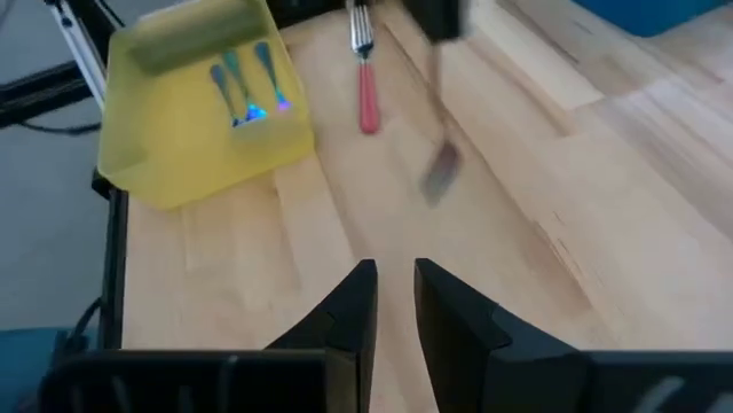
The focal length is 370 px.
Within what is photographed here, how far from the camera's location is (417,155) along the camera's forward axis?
1.140 feet

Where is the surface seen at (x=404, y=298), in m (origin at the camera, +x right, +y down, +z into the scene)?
(0.030, 0.066, 0.274)

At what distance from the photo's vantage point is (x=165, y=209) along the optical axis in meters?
0.357

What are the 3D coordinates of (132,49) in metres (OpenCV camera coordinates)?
(-0.287, -0.196, 0.457)

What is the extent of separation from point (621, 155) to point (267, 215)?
31.0 cm

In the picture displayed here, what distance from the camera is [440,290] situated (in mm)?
83

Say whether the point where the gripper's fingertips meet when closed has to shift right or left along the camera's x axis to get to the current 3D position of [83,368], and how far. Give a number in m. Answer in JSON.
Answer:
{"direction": "left", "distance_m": 0.037}

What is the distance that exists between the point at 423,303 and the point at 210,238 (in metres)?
0.285

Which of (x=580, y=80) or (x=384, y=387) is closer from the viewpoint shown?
(x=384, y=387)

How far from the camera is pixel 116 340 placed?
0.294 meters

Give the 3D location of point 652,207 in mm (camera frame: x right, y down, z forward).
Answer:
(220, -1, 280)

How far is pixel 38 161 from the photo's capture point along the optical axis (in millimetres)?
468

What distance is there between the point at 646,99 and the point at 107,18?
1.944 ft

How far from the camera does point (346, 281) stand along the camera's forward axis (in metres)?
0.089

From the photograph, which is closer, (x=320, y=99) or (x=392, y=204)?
(x=392, y=204)

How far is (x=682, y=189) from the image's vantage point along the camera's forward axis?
0.284m

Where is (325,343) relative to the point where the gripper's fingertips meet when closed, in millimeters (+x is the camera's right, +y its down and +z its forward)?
(-17, 3, -49)

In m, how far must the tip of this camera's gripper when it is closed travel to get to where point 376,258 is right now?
0.188

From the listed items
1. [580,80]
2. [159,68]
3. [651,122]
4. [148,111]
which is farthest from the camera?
[159,68]

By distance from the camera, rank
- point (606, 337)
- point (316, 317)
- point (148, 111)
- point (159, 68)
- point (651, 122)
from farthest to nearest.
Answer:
point (159, 68)
point (148, 111)
point (651, 122)
point (606, 337)
point (316, 317)

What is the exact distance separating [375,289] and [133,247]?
13.33 inches

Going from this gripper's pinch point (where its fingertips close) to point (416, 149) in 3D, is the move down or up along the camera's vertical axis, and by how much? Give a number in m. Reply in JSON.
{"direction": "up", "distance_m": 0.074}

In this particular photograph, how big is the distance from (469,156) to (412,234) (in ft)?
0.309

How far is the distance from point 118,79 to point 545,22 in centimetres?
48.7

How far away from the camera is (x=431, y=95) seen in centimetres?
38.9

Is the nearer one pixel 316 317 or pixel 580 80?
pixel 316 317

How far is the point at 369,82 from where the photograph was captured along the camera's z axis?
408 mm
